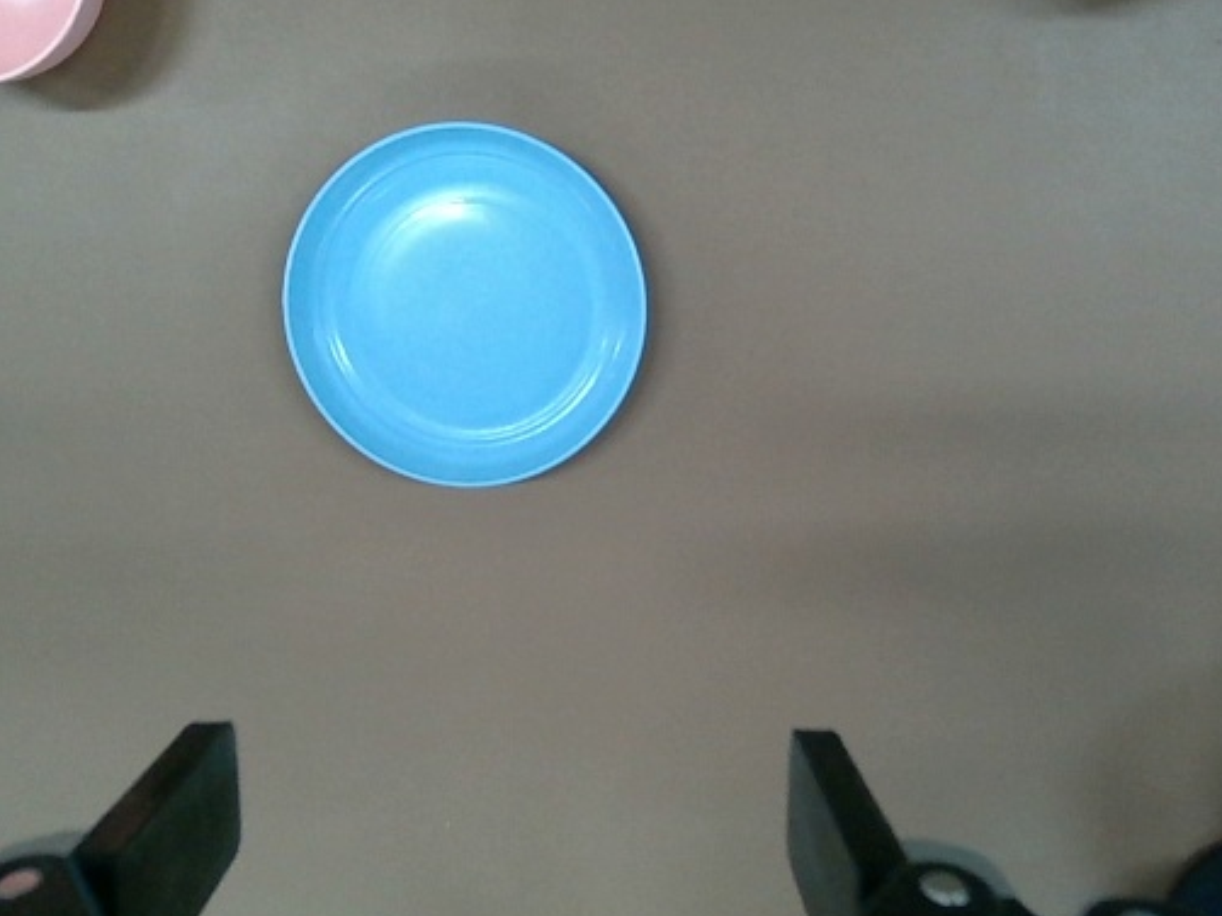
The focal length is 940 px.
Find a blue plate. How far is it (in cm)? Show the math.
Pixel: (462, 297)
Endpoints: (285, 304), (645, 304)
Apparent size = 645 - 285 = 360 px
True size ≈ 19.7 cm
Depth = focal length * true size / apparent size = 940 * 19.7 / 360 = 51.4 cm
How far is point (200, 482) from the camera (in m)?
0.558
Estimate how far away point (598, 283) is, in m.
0.521
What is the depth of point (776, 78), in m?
0.502
